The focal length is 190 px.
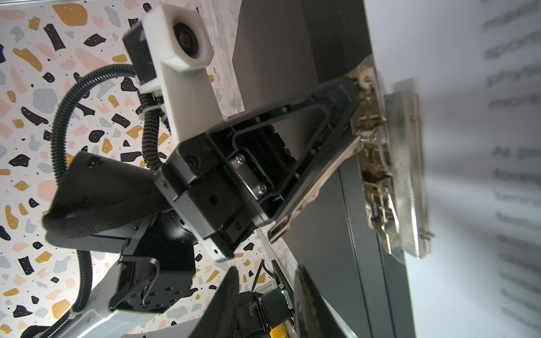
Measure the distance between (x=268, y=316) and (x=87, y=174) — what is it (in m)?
0.420

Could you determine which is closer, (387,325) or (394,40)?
(394,40)

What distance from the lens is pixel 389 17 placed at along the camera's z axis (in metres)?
0.071

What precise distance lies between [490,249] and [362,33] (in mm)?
90

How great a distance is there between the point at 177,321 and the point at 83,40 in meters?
0.892

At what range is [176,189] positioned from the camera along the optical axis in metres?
0.101

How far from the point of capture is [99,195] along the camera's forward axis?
134mm

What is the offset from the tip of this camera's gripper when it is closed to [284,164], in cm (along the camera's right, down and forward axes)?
(1.3, -5.2, 3.4)

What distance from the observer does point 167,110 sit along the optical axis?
12.0cm

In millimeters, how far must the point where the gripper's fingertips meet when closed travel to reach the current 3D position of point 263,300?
399

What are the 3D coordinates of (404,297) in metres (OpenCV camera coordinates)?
(0.076, 0.067, 0.104)

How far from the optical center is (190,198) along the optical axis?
10.0 centimetres

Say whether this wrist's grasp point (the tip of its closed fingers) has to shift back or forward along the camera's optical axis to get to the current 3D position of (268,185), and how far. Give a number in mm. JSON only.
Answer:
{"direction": "forward", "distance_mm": 23}

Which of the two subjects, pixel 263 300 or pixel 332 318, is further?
pixel 263 300

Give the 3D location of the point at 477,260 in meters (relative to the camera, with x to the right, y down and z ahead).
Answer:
(0.075, 0.031, 0.067)

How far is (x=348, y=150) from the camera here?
0.093 m

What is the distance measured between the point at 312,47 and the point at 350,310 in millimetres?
202

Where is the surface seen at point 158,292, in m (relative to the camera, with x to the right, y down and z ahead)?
(-0.107, 0.116, 0.187)

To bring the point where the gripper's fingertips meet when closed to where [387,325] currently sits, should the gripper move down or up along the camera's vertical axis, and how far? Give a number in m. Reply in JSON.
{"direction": "down", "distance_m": 0.048}

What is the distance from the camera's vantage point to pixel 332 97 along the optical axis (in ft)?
0.297

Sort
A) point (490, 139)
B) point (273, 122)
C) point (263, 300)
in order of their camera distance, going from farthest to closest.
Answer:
point (263, 300) → point (273, 122) → point (490, 139)

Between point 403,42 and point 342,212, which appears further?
point 342,212

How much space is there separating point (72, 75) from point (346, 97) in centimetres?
71.8

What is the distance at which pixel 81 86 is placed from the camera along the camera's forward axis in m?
0.162

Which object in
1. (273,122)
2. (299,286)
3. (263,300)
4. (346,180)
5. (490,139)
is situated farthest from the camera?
(263,300)

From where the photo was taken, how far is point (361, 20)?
0.268ft

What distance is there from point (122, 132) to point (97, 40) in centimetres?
22.8
